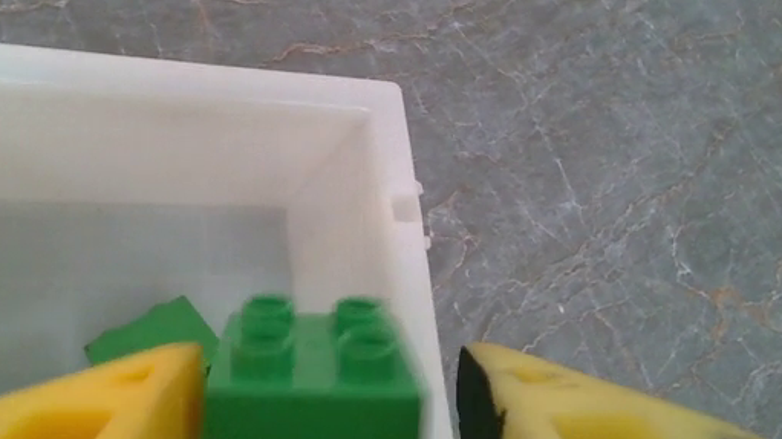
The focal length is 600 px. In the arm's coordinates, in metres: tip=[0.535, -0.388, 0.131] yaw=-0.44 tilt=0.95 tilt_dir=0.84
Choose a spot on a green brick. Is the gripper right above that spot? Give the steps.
Green brick: at (314, 406)
Going straight down, the gripper lands at: (326, 377)
Gap right in the image ~ -0.007 m
Gap up in the image ~ -0.004 m
Image right, in the arm's axes = (cos(yaw), sin(yaw)) = (cos(-0.44), sin(-0.44)) = (0.905, -0.426)
Image up, in the arm's axes = (-sin(yaw), cos(yaw)) = (0.426, 0.905)
Move = gap right * image right + gap up * image up = -0.007 * (0.905, -0.426) + (-0.004) * (0.426, 0.905) = (-0.008, -0.001) m
New position = tip + move = (0.535, -0.388) + (-0.008, -0.001) = (0.527, -0.389) m
Distance to move = sqrt((-0.008)**2 + (-0.001)**2) = 0.008 m
Lined up (within 0.02 m)? 0.008 < 0.02, so yes
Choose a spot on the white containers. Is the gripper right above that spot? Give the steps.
White containers: at (143, 77)
Going straight down, the gripper lands at: (326, 377)
Gap right in the image ~ -0.033 m
Gap up in the image ~ 0.065 m
Image right, in the arm's axes = (cos(yaw), sin(yaw)) = (cos(-0.44), sin(-0.44)) = (0.905, -0.426)
Image up, in the arm's axes = (-sin(yaw), cos(yaw)) = (0.426, 0.905)
Move = gap right * image right + gap up * image up = -0.033 * (0.905, -0.426) + 0.065 * (0.426, 0.905) = (-0.002, 0.073) m
New position = tip + move = (0.535, -0.388) + (-0.002, 0.073) = (0.533, -0.315) m
Distance to move = sqrt((-0.002)**2 + 0.073**2) = 0.073 m
Lined up (within 0.02 m)? 0.073 >= 0.02, so no
